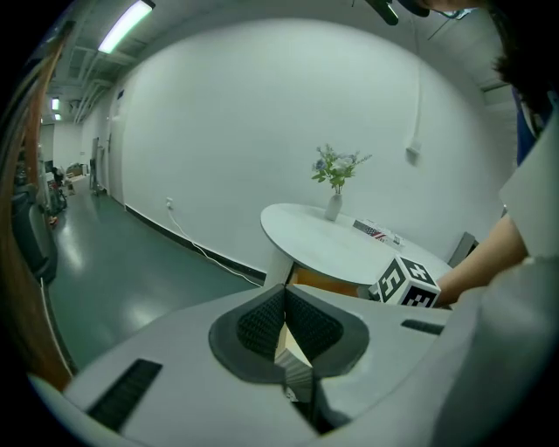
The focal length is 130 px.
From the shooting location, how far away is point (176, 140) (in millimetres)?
834

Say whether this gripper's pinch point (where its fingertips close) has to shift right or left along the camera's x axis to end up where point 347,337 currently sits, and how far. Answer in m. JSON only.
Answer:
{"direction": "right", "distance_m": 0.019}

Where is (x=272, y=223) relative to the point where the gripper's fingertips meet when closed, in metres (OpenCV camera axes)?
(-0.039, -0.050, 0.295)

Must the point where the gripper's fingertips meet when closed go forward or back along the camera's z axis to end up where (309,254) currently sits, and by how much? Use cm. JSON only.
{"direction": "forward", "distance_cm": 18.6}

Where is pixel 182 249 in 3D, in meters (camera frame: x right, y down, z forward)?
(-1.014, 0.279, 1.153)

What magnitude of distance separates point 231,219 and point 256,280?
57.1 cm

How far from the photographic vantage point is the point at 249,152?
0.78 m

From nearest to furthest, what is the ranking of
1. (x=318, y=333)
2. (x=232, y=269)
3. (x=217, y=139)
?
(x=318, y=333) < (x=217, y=139) < (x=232, y=269)

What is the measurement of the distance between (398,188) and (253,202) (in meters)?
0.96

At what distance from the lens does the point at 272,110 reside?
0.67 m

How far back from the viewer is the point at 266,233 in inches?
13.33

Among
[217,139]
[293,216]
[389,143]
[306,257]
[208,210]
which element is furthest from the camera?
[208,210]

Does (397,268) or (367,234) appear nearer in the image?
(397,268)

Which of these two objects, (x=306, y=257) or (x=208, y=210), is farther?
(x=208, y=210)

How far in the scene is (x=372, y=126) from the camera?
58.7 cm

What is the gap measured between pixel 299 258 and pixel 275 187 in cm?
63.2

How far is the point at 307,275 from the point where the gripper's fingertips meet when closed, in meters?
0.36

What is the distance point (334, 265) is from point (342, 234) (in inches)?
9.09

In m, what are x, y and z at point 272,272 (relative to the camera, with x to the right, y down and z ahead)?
(-0.041, 0.210, 0.523)

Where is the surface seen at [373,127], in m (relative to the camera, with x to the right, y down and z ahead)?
(0.541, -0.565, 0.588)

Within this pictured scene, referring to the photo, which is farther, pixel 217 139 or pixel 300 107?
pixel 217 139

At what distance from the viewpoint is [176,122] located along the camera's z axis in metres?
0.78

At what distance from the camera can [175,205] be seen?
1.04m

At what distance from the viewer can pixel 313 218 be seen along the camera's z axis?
1.822 ft

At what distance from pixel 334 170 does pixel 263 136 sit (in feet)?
1.74

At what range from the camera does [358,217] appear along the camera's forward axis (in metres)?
0.78

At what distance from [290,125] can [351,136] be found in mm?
367
